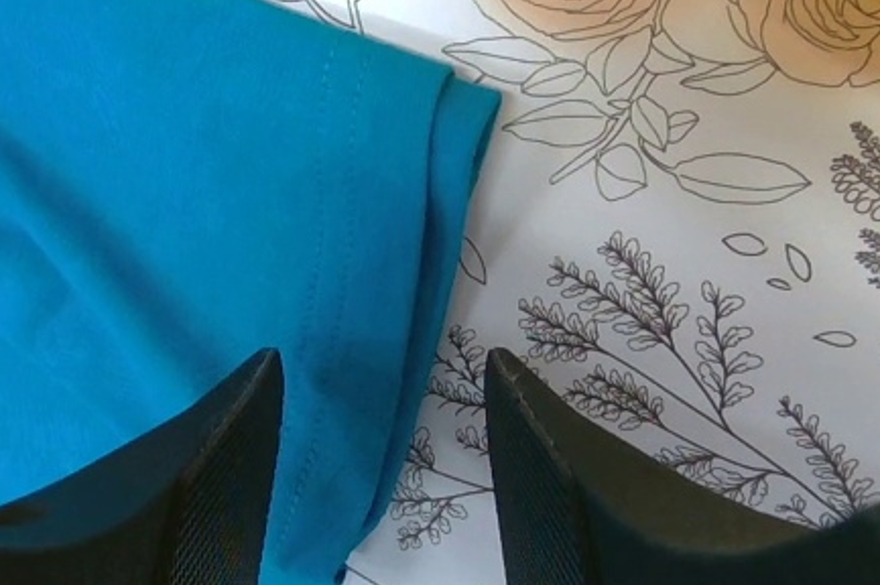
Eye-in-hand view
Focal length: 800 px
**Question:** For alignment with the teal fabric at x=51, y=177, what lateral step should the arm take?
**Answer:** left by 7.2 cm

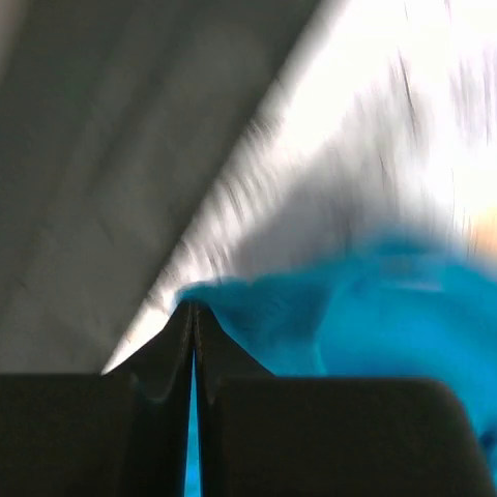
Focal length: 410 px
**Question:** For alignment with the fabric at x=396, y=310, what lateral step should the arm take?
**Answer:** right by 9.0 cm

